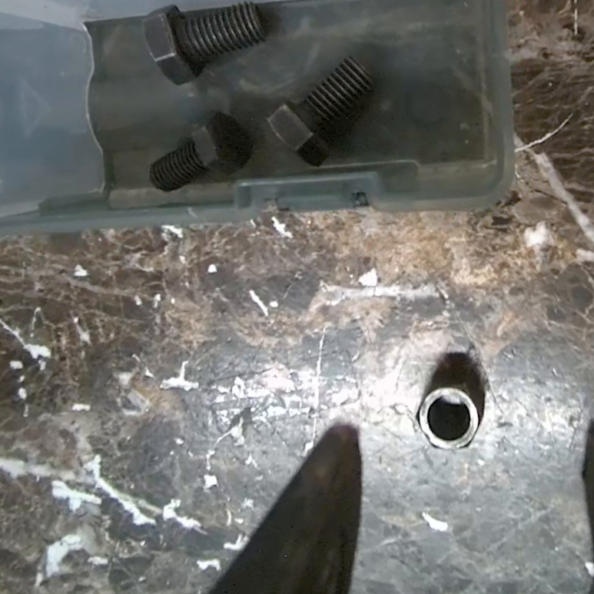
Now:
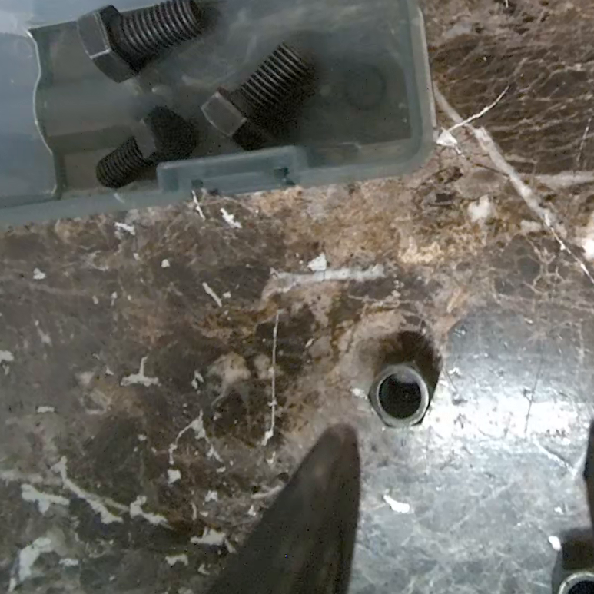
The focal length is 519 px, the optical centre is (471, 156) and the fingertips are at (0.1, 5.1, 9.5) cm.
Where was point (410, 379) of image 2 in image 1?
[459, 401]
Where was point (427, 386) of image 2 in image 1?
[476, 409]
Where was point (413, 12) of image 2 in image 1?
[502, 46]
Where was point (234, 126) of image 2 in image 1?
[301, 140]
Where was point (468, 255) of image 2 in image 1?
[521, 280]
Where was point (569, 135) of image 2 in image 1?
out of view
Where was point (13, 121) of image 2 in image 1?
[65, 116]
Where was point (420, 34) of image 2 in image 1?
[510, 67]
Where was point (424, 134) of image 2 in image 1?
[506, 170]
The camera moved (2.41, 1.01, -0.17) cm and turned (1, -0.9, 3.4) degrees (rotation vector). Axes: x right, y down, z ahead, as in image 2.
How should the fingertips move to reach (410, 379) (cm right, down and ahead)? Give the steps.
Same point in image 1: (459, 401)
Lens distortion: small
With the camera's turn undone = (459, 401) rotated by (-1, 0.9, -3.4) degrees = (482, 412)
Shift in x = 482 - 410 = 72 px
Pixels from centre = 482 - 471 = 11 px
Depth = (focal length * move right - pixels from centre * move ahead) / shift = (519 * 2.41 - 11 * (-0.17)) / 72 = (1250.79 - (-1.87)) / 72 = 1252.66 / 72 = 17.4 cm
Right of the camera ~ -2.1 cm
Down from the camera ~ 7.0 cm
Offset = (right, down, depth) - fingertips = (-2.1, 7.0, 17.4) - (0.1, 5.1, 9.5) = (-2.2, 1.9, 7.9) cm
Is that point where the fingertips would close? no
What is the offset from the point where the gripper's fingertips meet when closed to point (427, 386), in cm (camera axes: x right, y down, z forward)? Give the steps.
Same point in image 1: (476, 409)
Lens distortion: small
With the camera's turn undone = (476, 409) rotated by (-1, 0.9, -3.4) degrees = (500, 419)
Shift in x = 500 - 427 = 73 px
Pixels from centre = 500 - 471 = 29 px
Depth = (focal length * move right - pixels from centre * move ahead) / shift = (519 * 2.41 - 29 * (-0.17)) / 73 = (1250.79 - (-4.93)) / 73 = 1255.72 / 73 = 17.2 cm
Right of the camera ~ -1.5 cm
Down from the camera ~ 7.1 cm
Offset = (right, down, depth) - fingertips = (-1.5, 7.1, 17.2) - (0.1, 5.1, 9.5) = (-1.6, 2.0, 7.7) cm
Is that point where the fingertips would close? no
